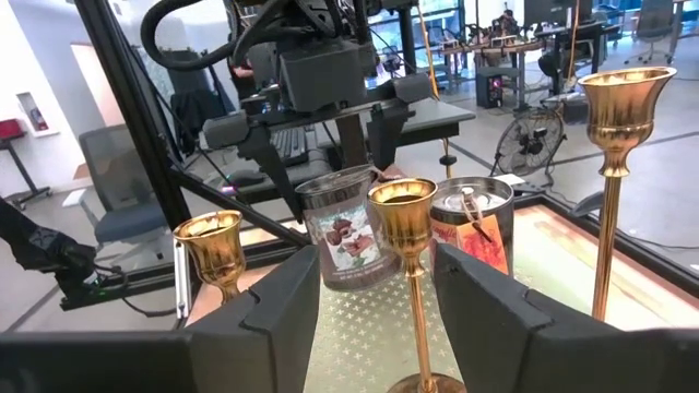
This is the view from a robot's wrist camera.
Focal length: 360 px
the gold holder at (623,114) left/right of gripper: right
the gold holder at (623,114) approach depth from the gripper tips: 6 cm
